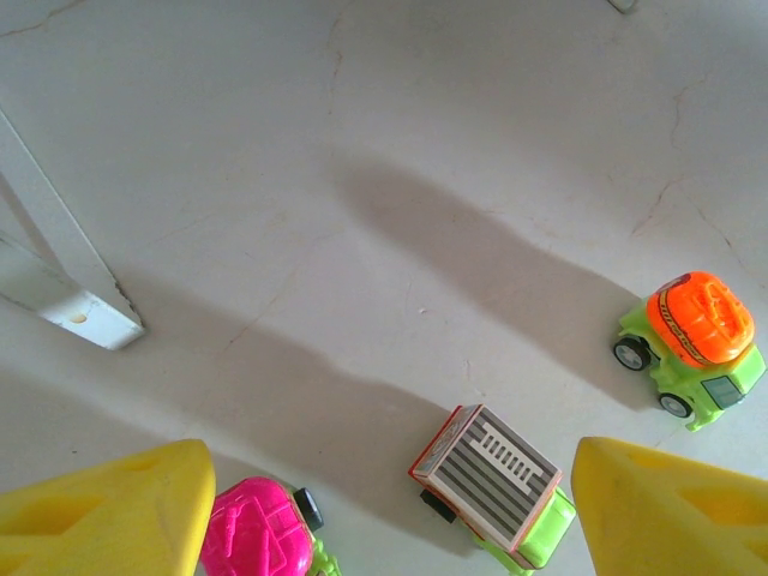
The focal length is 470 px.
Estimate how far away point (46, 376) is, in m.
0.153
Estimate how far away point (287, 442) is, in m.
0.156
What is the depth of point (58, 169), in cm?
17.7
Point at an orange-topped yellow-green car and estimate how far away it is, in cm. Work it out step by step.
Location: (691, 330)
Opposite edges: (656, 381), (742, 304)
Size in the image = √((742 − 656)² + (381 − 304)²) = 115 px
True size ≈ 3.8 cm
Depth = focal length × true size ÷ size in the image = 470 × 3.8 ÷ 115 = 15.5 cm
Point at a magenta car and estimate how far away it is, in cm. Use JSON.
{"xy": [262, 525], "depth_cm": 11.8}
